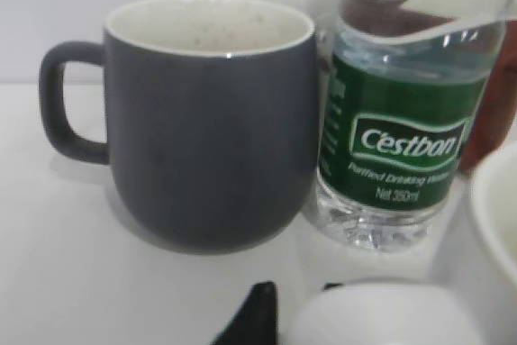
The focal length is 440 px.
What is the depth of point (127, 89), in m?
0.15
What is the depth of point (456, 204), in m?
0.23
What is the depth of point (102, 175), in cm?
22.6
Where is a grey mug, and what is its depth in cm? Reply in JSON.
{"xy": [212, 122], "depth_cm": 14.6}
